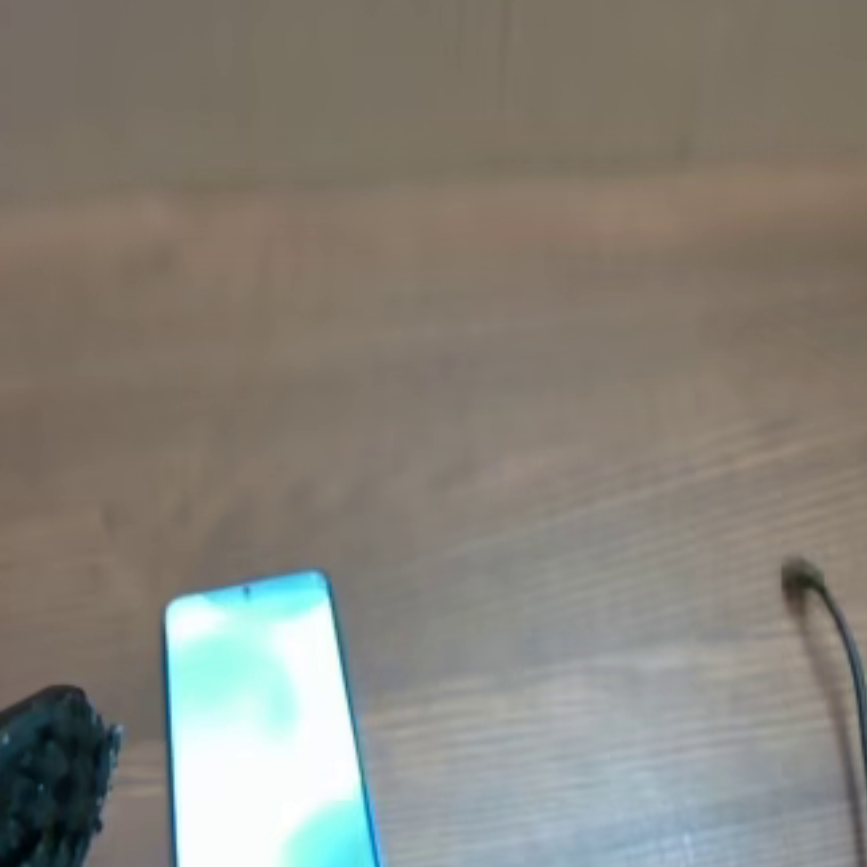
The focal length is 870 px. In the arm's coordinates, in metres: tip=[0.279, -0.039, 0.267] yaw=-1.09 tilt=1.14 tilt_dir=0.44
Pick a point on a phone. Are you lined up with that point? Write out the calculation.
Phone: at (276, 849)
Where the gripper would land if it went straight down: below the image
Error right in the image ≈ -0.065 m
Error up in the image ≈ 0.048 m
Image right, in the arm's axes = (cos(yaw), sin(yaw)) = (cos(-1.09), sin(-1.09)) = (0.462, -0.887)
Image up, in the arm's axes = (-sin(yaw), cos(yaw)) = (0.887, 0.462)
Move = error right * image right + error up * image up = -0.065 * (0.462, -0.887) + 0.048 * (0.887, 0.462) = (0.013, 0.080) m
New position = tip + move = (0.279, -0.039) + (0.013, 0.080) = (0.292, 0.041) m
Length of the move = sqrt(0.013^2 + 0.080^2) = 0.081 m
Lined up (within 0.02 m)? 0.081 >= 0.02, so no
